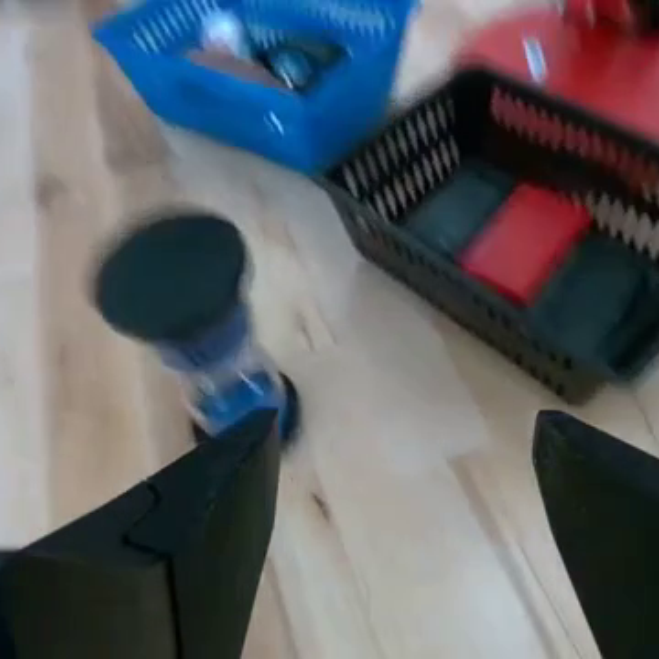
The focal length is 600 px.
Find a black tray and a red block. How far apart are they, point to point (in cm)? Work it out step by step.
Black tray: pixel (484, 118), depth ≈ 29.8 cm
Red block: pixel (511, 257), depth ≈ 26.5 cm
Difference across the image ≈ 7.4 cm
Depth difference = 29.8 - 26.5 = 3.3 cm
Distance = √(difference across the image² + depth difference²) = √(7.4² + 3.3²) = 8.1 cm
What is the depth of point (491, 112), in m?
0.294
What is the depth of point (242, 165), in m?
0.345
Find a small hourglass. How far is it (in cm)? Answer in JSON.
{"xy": [171, 282], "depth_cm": 16.6}
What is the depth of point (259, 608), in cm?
20.9
